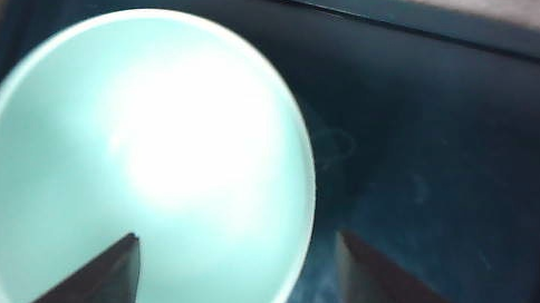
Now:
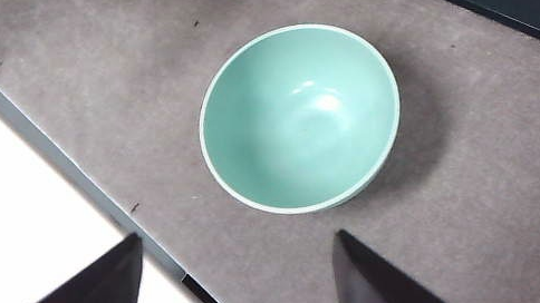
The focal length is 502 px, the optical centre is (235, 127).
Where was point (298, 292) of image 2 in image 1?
out of view
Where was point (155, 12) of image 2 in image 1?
out of view
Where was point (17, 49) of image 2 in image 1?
out of view
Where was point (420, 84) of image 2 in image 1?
out of view
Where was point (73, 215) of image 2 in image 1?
out of view
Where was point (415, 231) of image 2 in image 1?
out of view
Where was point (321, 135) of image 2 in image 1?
out of view
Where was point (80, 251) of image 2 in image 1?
out of view
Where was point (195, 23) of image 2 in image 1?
out of view
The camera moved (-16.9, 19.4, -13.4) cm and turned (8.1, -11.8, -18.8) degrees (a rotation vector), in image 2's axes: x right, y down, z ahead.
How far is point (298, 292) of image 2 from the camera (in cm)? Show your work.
In image 1: out of view, so can't triangulate
Estimated depth ≈ 31.2 cm
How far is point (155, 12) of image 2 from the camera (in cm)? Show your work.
In image 1: out of view, so can't triangulate
Estimated depth ≈ 43.6 cm
